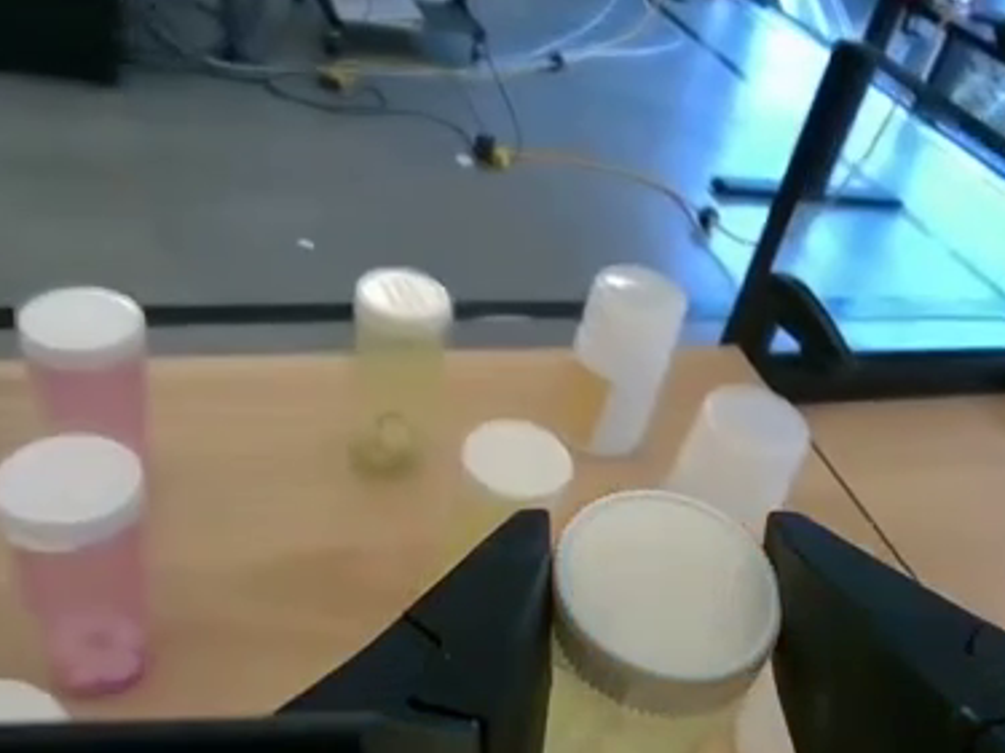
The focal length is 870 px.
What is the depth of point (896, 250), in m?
2.824
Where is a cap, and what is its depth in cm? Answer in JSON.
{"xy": [71, 483], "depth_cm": 17.0}
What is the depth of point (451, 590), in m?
0.081
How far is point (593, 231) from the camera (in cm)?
241.1
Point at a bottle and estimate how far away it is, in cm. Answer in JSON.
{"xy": [403, 309], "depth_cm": 24.4}
